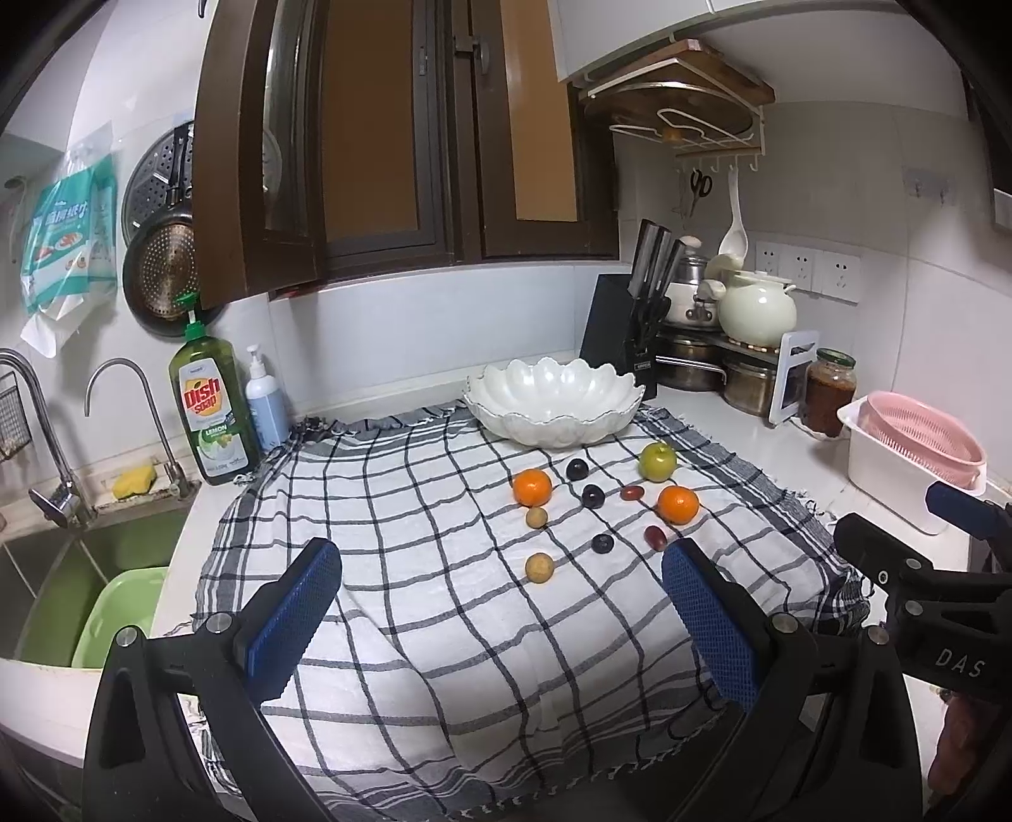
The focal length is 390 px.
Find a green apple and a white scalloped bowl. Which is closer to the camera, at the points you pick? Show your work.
Green apple: at (658, 460), depth ~ 44.1 cm
White scalloped bowl: at (546, 403), depth ~ 68.5 cm
Comparison: 44.1 < 68.5
Closer: green apple
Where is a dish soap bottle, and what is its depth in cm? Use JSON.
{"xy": [202, 369], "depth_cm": 42.8}
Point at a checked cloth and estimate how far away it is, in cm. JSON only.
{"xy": [451, 686], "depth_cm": 23.6}
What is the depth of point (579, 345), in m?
0.83
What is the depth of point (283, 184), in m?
0.44
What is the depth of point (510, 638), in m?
0.27
